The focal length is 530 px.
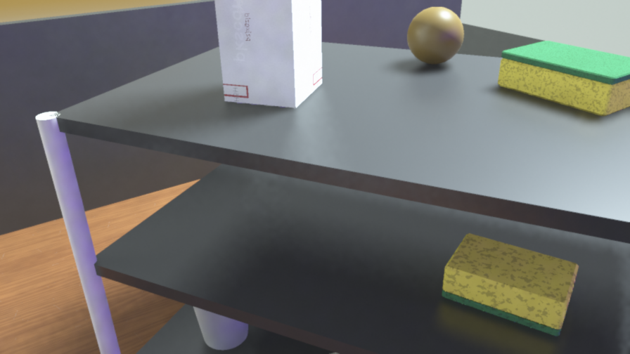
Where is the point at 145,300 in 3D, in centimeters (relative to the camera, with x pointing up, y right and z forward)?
(-16.3, -22.3, 70.0)

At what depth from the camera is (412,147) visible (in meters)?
0.369

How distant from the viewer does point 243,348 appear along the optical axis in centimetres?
60.4

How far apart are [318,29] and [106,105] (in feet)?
0.641

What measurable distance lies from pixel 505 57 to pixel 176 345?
1.522ft

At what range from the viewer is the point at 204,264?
500 mm

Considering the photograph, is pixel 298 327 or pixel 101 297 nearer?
pixel 298 327

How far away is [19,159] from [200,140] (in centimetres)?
57.1

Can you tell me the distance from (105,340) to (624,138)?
0.500 metres

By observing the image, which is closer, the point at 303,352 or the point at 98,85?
the point at 303,352

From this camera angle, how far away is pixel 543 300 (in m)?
0.402

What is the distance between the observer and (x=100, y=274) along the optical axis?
507mm

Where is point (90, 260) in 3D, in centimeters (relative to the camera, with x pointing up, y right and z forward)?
(-7.9, -21.1, 50.0)

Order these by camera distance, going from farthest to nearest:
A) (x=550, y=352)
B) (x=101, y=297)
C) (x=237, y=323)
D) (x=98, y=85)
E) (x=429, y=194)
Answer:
(x=98, y=85), (x=237, y=323), (x=101, y=297), (x=550, y=352), (x=429, y=194)

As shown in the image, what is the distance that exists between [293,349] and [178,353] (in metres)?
0.129

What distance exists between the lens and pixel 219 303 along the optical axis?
451 millimetres

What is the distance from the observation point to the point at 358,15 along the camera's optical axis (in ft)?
3.493

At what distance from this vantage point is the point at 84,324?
662mm

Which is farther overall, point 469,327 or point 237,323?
point 237,323

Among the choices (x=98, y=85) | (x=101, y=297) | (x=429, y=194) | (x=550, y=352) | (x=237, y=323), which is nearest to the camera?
(x=429, y=194)

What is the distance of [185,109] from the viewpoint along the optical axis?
0.447 metres

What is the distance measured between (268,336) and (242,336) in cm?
3.0

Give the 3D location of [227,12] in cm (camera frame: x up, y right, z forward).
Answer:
(13.1, -7.0, 42.4)
